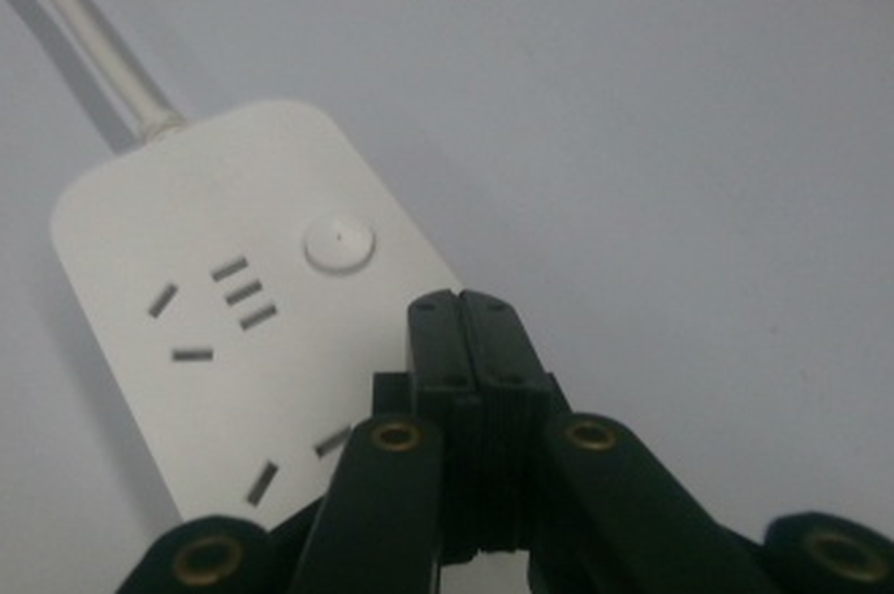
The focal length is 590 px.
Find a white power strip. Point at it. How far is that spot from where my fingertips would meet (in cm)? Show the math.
Where the fingertips would meet: at (437, 339), depth: about 11.2 cm
White power strip: at (228, 306), depth: about 11.8 cm
Forward = object depth - fingertip depth = 11.8 - 11.2 = 0.6 cm
Right of the fingertips: about -4.1 cm
Down from the fingertips: about -0.6 cm
Total distance = sqrt(forward^2 + right^2 + down^2) = sqrt(0.6^2 + (-4.1)^2 + (-0.6)^2) = 4.2 cm
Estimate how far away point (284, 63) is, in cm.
19.1
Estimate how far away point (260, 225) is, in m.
0.13
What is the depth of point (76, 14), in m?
0.19
